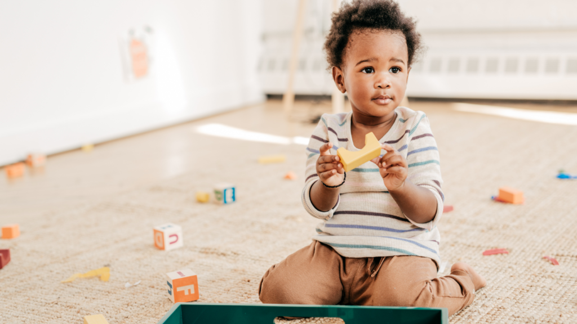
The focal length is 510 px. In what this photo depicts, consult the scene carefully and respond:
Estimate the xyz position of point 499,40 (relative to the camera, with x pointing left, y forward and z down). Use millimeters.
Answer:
(-1092, 2652, -631)

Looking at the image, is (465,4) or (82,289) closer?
(82,289)

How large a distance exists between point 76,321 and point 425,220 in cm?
56

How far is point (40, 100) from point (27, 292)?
1330 millimetres

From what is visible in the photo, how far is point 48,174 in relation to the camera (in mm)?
1808

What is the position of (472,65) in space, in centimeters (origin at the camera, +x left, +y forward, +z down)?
(-97, 269, -51)

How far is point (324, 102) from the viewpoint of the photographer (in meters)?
2.96

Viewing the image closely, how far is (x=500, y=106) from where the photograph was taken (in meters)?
2.60

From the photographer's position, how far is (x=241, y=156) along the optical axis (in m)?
1.89

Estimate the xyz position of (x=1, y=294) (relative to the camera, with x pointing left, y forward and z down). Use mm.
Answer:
(509, 911, 236)

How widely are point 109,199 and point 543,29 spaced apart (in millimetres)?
2215

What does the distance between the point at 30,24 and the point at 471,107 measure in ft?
6.69

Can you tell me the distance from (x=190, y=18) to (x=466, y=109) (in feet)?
4.92

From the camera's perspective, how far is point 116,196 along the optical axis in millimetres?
1482

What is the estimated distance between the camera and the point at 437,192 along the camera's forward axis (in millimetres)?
752

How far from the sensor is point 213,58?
2.89 m

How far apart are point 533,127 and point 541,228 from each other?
1.11m

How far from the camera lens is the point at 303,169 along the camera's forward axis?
164 centimetres

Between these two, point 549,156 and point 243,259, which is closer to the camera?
point 243,259

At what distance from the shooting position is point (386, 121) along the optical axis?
82 cm

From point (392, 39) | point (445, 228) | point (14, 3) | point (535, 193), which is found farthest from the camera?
point (14, 3)

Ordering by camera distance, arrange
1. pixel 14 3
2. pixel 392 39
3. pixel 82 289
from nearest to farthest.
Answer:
pixel 392 39 → pixel 82 289 → pixel 14 3

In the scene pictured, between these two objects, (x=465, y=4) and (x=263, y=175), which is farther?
(x=465, y=4)
